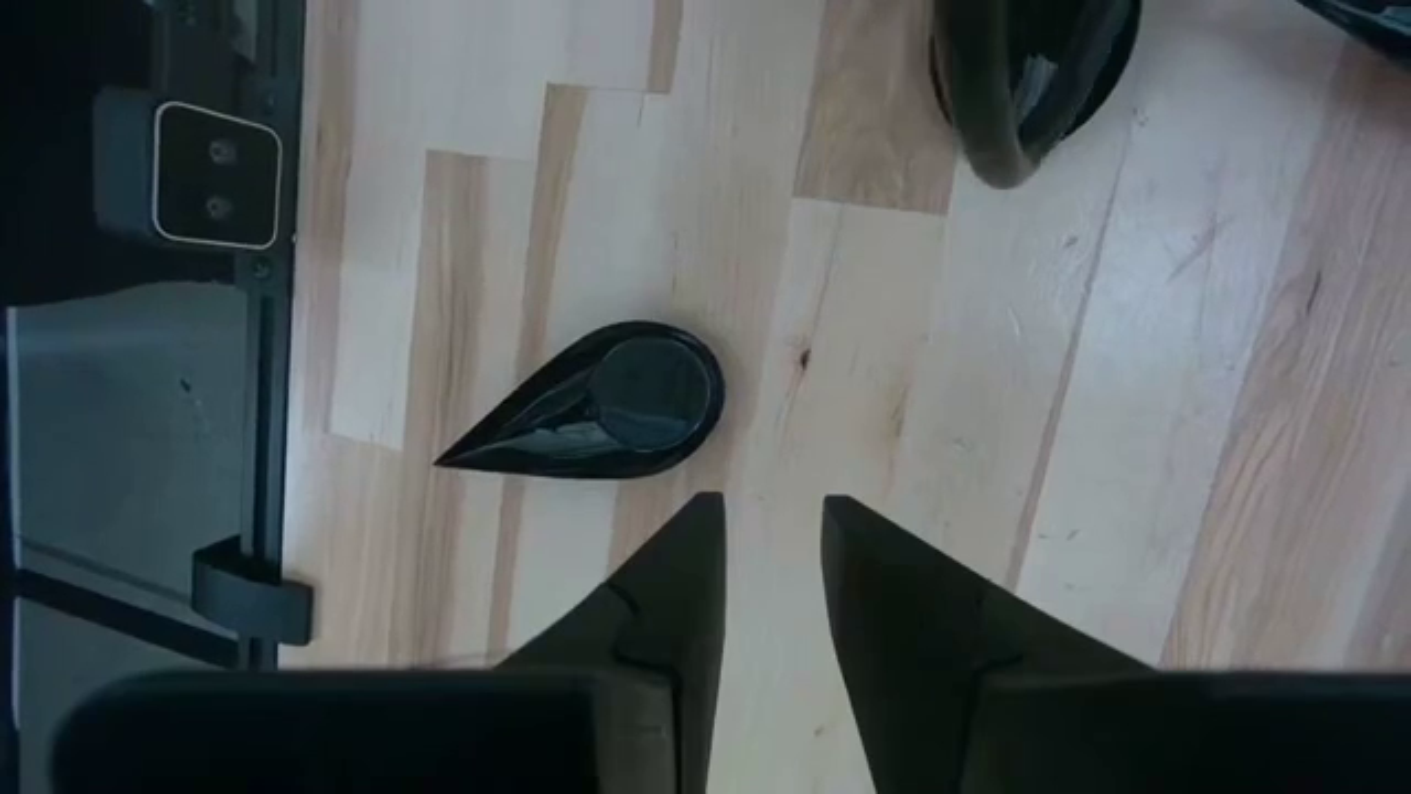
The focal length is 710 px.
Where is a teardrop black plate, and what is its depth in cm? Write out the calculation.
Location: (594, 409)
Edges: (579, 340), (579, 477)
Apparent size = 477 - 340 = 137 px
Physical size ≈ 4.5 cm
Distance = focal length · physical size / apparent size = 710 · 4.5 / 137 = 23.3 cm
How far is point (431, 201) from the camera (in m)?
0.254
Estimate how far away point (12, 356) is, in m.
1.156
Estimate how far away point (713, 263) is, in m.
0.230
